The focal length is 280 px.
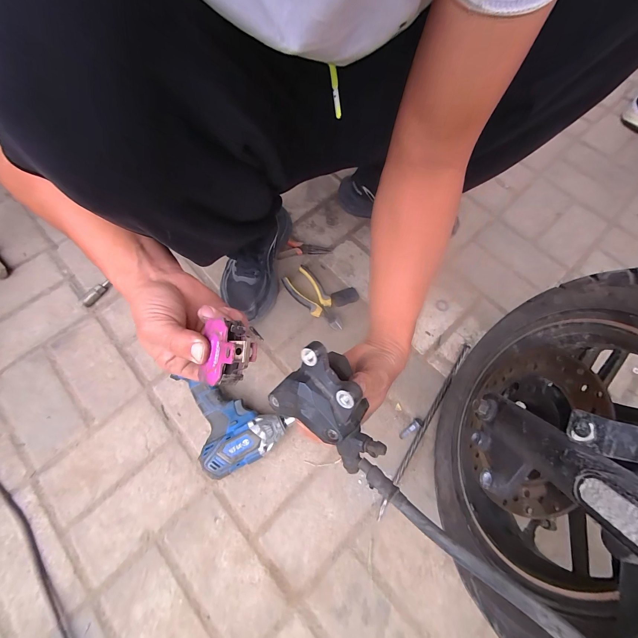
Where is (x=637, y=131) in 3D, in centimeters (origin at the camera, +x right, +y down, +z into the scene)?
(91.6, -53.9, 79.4)

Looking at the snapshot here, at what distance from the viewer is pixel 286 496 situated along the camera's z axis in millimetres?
431

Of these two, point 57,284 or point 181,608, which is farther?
point 57,284

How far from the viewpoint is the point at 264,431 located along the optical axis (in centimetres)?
41.4

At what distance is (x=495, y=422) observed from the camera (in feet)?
0.884

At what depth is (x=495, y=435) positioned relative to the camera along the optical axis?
0.276m

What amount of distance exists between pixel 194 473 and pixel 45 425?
0.265 meters

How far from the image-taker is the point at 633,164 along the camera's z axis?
737mm

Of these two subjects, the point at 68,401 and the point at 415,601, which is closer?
the point at 415,601

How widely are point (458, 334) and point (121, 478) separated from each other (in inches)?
24.89

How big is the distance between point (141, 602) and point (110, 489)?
15.6cm

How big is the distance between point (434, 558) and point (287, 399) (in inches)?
15.08

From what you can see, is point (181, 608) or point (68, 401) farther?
point (68, 401)

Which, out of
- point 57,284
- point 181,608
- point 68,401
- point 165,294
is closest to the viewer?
point 165,294

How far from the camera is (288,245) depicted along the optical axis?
0.599 metres

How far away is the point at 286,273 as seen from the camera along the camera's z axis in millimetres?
580

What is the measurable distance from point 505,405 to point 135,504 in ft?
1.729

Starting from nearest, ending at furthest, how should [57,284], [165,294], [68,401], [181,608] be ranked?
[165,294], [181,608], [68,401], [57,284]

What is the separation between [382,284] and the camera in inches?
12.54

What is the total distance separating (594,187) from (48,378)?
1256mm

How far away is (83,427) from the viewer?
459 millimetres

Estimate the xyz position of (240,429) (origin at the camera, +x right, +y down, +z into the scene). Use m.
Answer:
(-0.118, 0.167, 0.417)

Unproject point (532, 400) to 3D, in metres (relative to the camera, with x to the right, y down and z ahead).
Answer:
(0.228, 0.087, 0.295)
